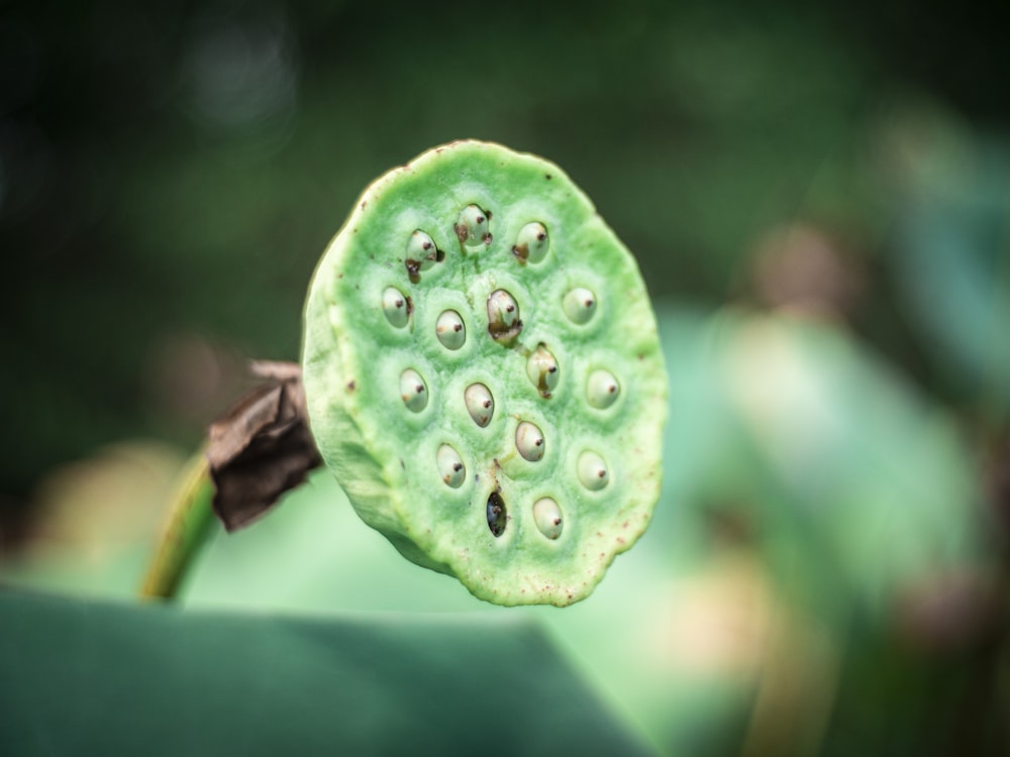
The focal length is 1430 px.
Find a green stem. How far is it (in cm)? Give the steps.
Position in the image: (182, 531)
Edges: (158, 598), (206, 456)
Size in the image = √((206 - 158)² + (598 - 456)²) = 150 px
Actual size ≈ 3.2 cm
Depth = focal length · actual size / size in the image = 1430 · 3.2 / 150 = 30.5 cm
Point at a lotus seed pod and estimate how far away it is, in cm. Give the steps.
Position in the image: (492, 388)
Edges: (427, 153), (548, 602)
Size in the image = √((548 - 427)² + (602 - 153)²) = 465 px
Actual size ≈ 8.9 cm
Depth = focal length · actual size / size in the image = 1430 · 8.9 / 465 = 27.4 cm
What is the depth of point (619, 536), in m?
0.280
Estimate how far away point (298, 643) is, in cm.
28.2
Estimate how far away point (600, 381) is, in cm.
28.8
